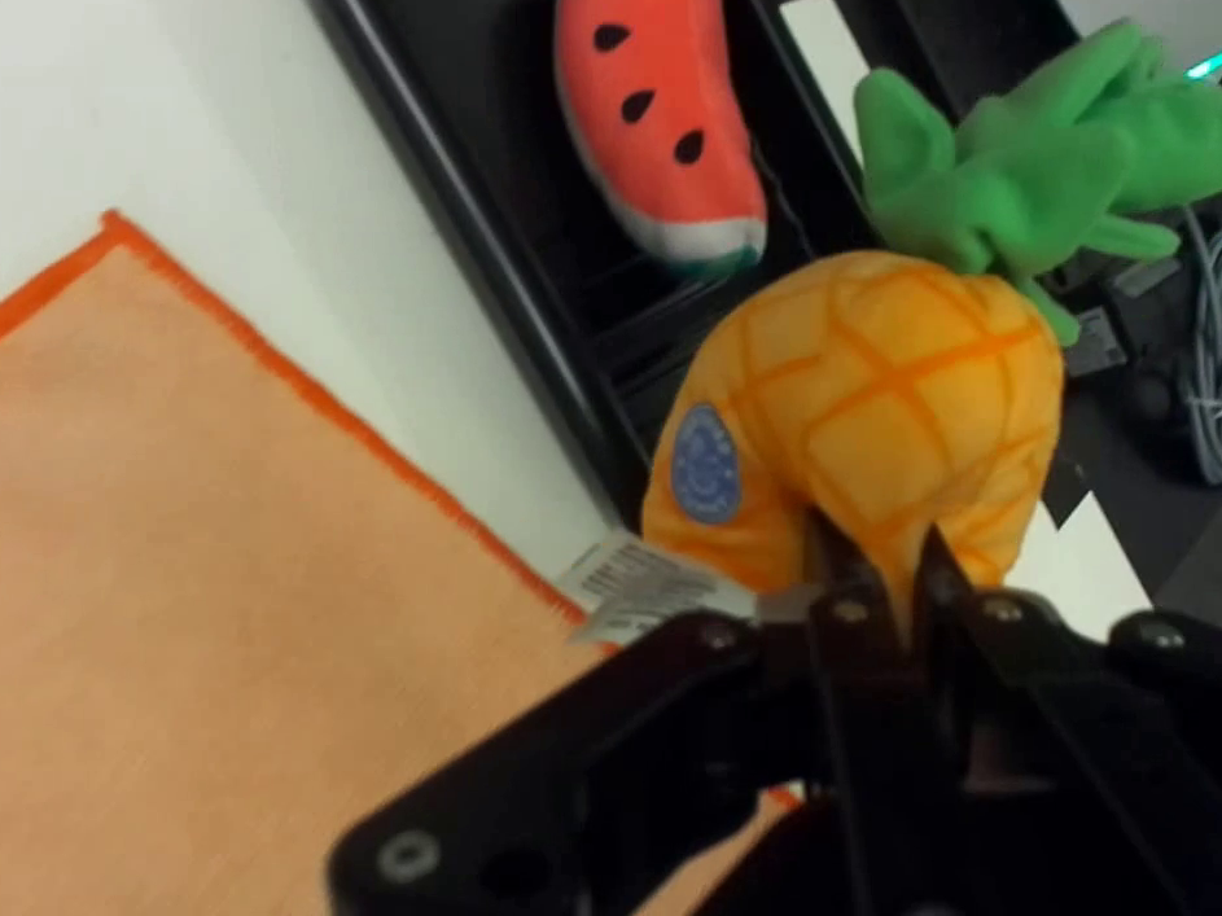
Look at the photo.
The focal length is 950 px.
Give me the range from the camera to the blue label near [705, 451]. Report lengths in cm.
17.5 cm or so.
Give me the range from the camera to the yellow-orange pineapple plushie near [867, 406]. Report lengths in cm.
15.4 cm or so.
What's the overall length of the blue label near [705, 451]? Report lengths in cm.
Roughly 2.2 cm.
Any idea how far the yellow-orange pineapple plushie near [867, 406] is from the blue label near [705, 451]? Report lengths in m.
approx 0.034 m
